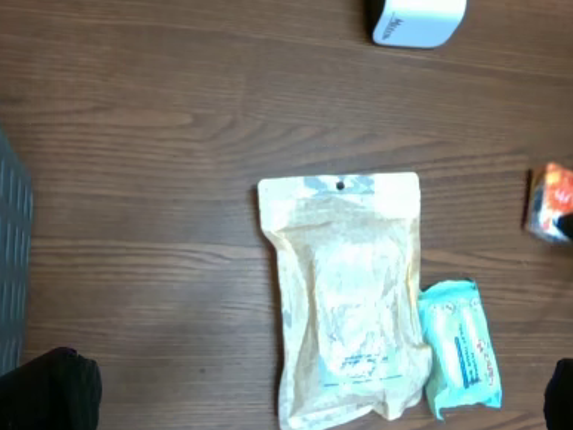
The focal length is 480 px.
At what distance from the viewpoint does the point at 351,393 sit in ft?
1.37

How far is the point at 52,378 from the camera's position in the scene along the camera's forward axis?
8.8 centimetres

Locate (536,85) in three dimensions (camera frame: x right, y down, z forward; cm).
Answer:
(29.8, -15.4, 55.0)

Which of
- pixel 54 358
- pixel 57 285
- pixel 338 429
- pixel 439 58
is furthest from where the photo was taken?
pixel 439 58

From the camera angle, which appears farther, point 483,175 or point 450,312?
point 483,175

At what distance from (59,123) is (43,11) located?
0.11 metres

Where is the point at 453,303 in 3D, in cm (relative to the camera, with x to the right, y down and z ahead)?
(16.4, 8.6, 46.1)

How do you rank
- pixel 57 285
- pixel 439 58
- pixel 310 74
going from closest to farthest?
pixel 57 285, pixel 310 74, pixel 439 58

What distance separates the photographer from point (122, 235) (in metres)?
0.43

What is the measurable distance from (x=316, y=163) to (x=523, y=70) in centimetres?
28.8

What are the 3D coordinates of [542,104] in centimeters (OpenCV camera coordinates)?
(30.4, -13.1, 54.7)

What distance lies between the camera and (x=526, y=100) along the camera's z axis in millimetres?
544

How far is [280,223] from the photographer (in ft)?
1.45

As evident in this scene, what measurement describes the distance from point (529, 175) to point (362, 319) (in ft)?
0.88

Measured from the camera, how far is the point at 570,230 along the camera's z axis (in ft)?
1.60

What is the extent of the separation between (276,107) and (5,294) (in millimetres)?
282

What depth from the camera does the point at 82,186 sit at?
0.43m

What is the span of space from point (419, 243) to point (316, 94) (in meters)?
0.18

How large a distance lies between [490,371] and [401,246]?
14.7 centimetres

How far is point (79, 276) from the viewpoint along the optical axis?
1.374 ft

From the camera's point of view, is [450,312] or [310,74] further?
[310,74]

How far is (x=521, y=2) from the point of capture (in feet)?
1.85

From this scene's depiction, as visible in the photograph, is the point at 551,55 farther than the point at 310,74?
Yes
